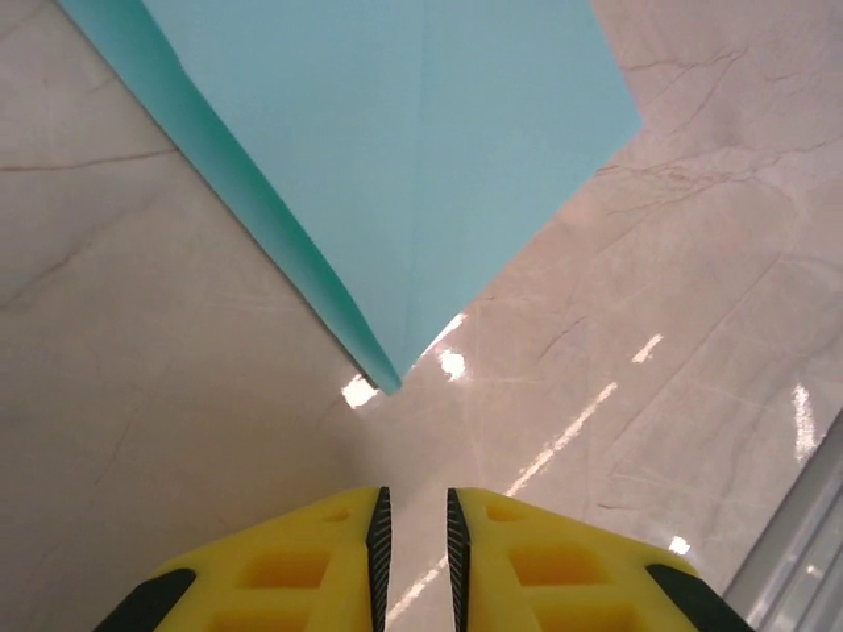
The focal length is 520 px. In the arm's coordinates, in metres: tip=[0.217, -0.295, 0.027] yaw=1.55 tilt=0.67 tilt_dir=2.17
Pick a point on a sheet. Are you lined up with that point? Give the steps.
Sheet: at (422, 158)
Going straight down, the gripper lands at: (385, 490)
Gap right in the picture ~ 0.008 m
Gap up in the picture ~ 0.065 m
Picture right, in the arm's axes = (cos(yaw), sin(yaw)) = (cos(1.55), sin(1.55)) = (0.021, 1.000)
Picture up, in the arm's axes = (-sin(yaw), cos(yaw)) = (-1.000, 0.021)
Move = gap right * picture right + gap up * picture up = 0.008 * (0.021, 1.000) + 0.065 * (-1.000, 0.021) = (-0.065, 0.009) m
New position = tip + move = (0.217, -0.295) + (-0.065, 0.009) = (0.152, -0.286) m
Distance to move = sqrt((-0.065)**2 + 0.009**2) = 0.066 m
Lined up (within 0.02 m)? 0.066 >= 0.02, so no
